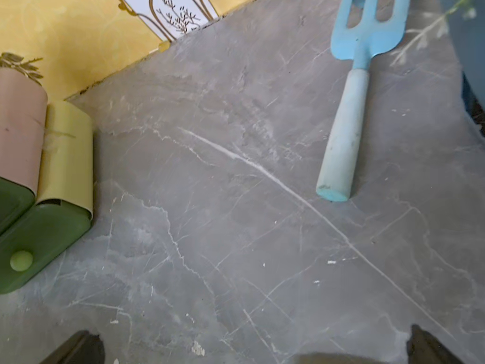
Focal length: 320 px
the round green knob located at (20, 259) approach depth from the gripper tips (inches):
9.9
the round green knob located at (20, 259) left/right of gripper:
left
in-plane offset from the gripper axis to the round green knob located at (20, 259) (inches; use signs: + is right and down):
[-11.5, 7.7]
